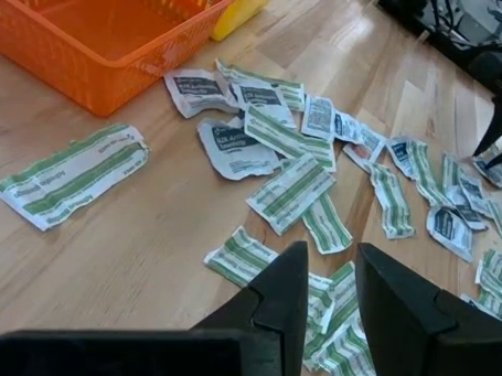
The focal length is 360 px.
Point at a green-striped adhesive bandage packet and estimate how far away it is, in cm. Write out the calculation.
Location: (67, 178)
Endpoints: (15, 209), (143, 142)
Span in the image = √((143 − 15)² + (209 − 142)²) = 144 px
Real span ≈ 8.2 cm
Depth = focal length × real span / span in the image = 360 × 8.2 / 144 = 20.5 cm
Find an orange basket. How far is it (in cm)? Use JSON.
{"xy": [146, 28], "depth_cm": 30.0}
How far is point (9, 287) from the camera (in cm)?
16.2
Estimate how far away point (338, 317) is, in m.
0.231
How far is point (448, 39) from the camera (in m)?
0.656
